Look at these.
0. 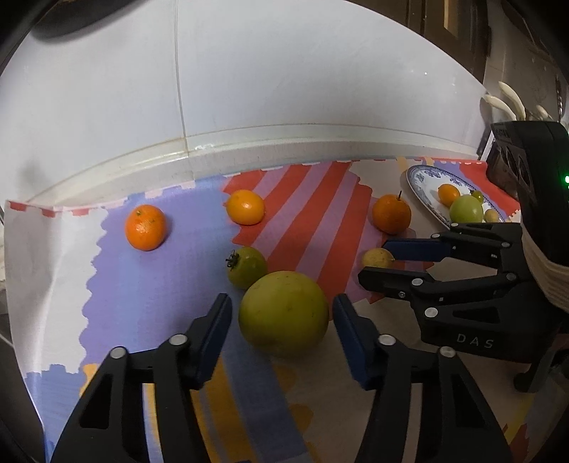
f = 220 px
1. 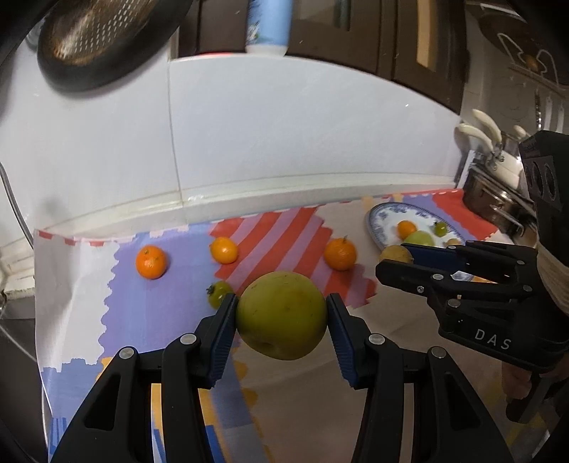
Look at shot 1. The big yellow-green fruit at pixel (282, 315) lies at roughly 8.8 cm from the camera.
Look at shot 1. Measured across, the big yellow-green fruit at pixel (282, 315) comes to 4.3 cm.
